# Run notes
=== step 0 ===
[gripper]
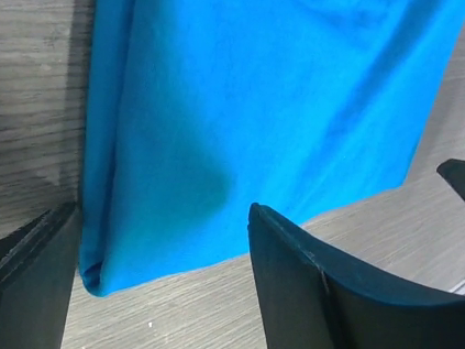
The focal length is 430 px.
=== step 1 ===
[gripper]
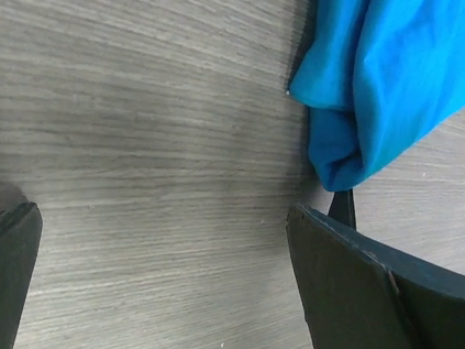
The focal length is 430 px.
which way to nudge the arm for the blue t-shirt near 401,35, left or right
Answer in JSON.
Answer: {"value": "right"}
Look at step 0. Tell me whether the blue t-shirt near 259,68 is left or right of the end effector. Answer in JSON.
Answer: {"value": "right"}
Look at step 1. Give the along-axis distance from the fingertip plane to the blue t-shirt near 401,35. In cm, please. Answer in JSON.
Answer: {"value_cm": 10.6}
